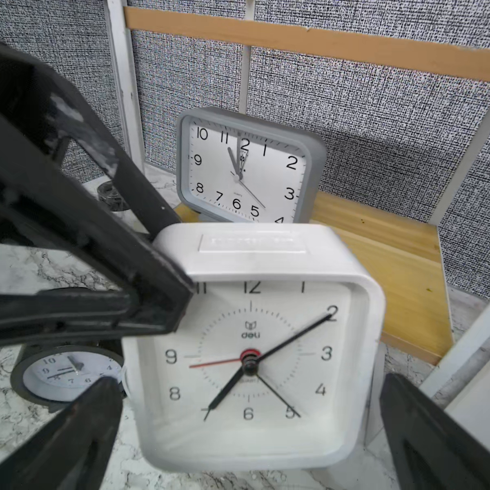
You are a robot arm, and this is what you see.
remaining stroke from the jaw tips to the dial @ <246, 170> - 20.8 centimetres
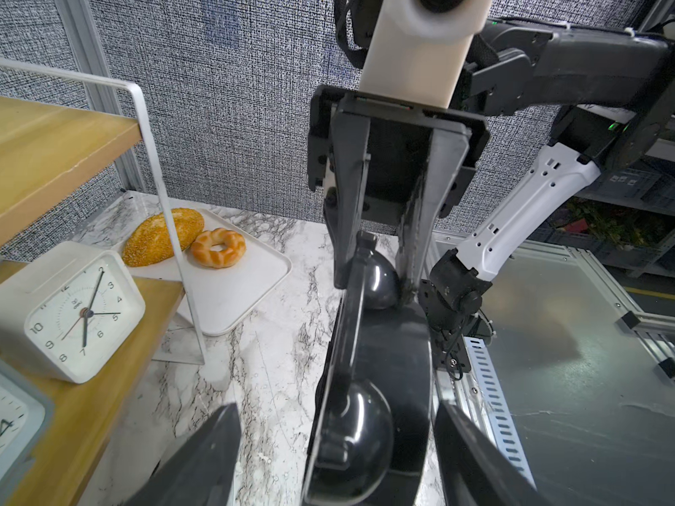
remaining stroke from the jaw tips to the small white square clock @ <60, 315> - 10.8 centimetres
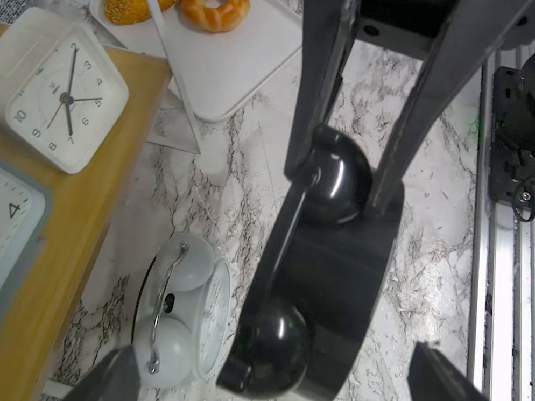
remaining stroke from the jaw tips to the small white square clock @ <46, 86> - 17.3 centimetres
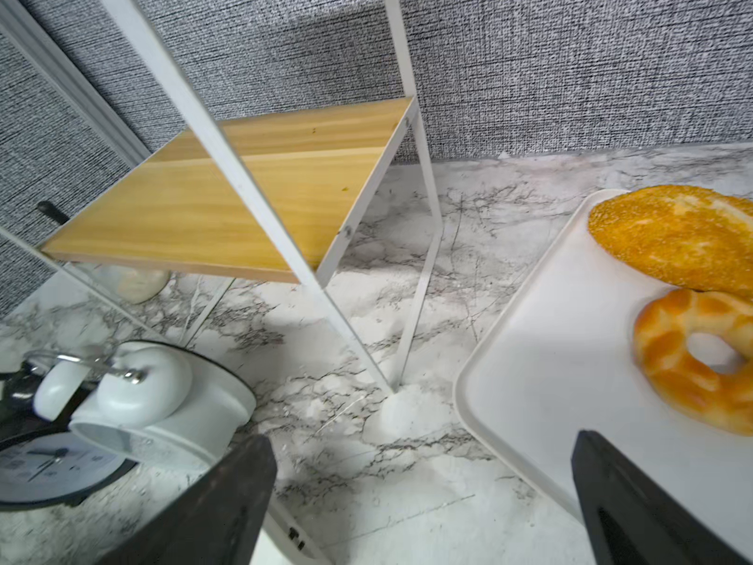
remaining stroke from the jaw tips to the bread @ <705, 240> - 18.1 centimetres
